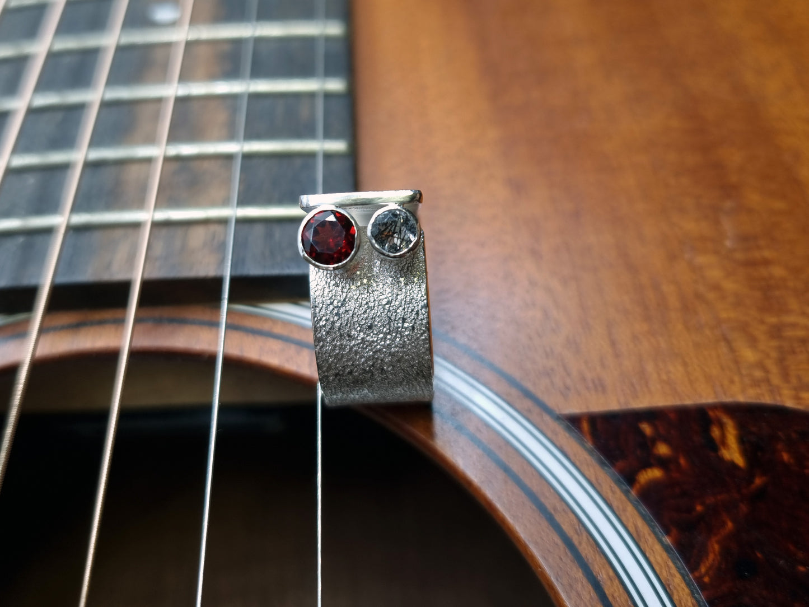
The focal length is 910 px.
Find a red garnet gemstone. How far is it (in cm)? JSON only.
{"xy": [328, 237], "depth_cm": 8.3}
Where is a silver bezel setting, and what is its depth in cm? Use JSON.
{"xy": [301, 237], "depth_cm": 8.3}
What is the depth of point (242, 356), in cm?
10.4
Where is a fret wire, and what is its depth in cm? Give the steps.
Position in the image: (180, 151)
Edges: (10, 159), (348, 144)
Size in pixels = √((348 - 10)² + (159 - 144)²) = 338 px
Actual size ≈ 4.5 cm
Depth = focal length × actual size / size in pixels = 910 × 4.5 / 338 = 12.1 cm
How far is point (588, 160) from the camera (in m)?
0.117
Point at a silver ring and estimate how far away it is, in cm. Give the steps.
Position in the image: (369, 300)
Edges: (359, 192), (380, 402)
Size in pixels = √((380 - 359)² + (402 - 192)²) = 211 px
Actual size ≈ 2.0 cm
Depth = focal length × actual size / size in pixels = 910 × 2.0 / 211 = 8.6 cm
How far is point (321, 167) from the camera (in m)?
0.116
